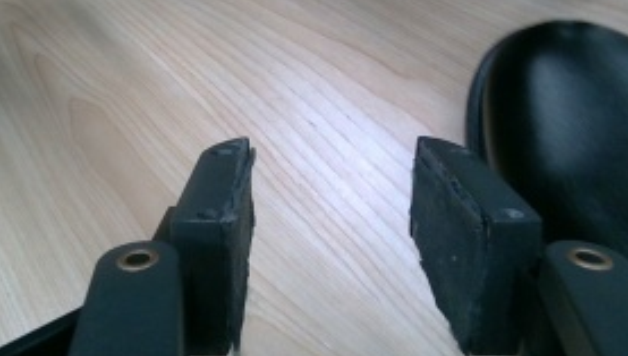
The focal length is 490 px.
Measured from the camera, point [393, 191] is twenty-one centimetres away.
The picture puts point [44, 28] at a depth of thirty-two centimetres.
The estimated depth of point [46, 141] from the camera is twenty-seven centimetres.
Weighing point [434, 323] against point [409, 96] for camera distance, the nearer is point [434, 323].
